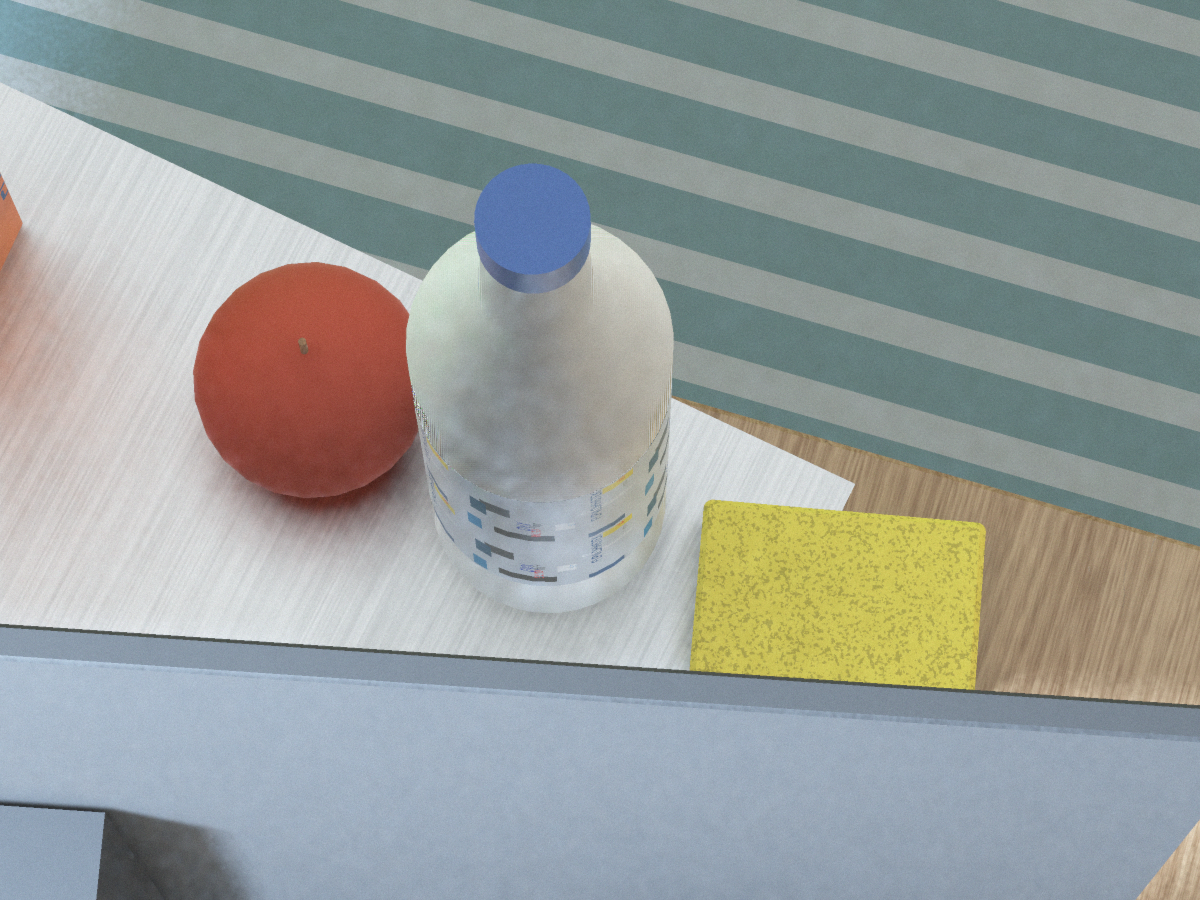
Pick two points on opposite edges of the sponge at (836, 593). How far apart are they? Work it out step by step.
Real span ≈ 9.0 cm
Edge pixels: (697, 584), (980, 604)
Apparent span = √((980 − 697)² + (604 − 584)²) = 284 px
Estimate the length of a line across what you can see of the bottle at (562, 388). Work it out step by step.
Real span ≈ 7.3 cm
Edge pixels: (412, 388), (671, 388)
Apparent span = 671 − 412 = 259 px
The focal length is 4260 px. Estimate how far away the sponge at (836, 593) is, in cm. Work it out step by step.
Depth = focal length × real span / apparent span = 4260 × 9.0 / 284 = 135.0 cm
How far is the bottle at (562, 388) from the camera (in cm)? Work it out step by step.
Depth = focal length × real span / apparent span = 4260 × 7.3 / 259 = 120.1 cm
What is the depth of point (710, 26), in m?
2.391
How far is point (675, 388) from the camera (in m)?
2.339
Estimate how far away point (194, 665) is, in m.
0.902
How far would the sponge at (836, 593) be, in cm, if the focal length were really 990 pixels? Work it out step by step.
Depth = focal length × real span / apparent span = 990 × 9.0 / 284 = 31.4 cm
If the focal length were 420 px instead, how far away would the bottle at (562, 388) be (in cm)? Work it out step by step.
Depth = focal length × real span / apparent span = 420 × 7.3 / 259 = 11.8 cm
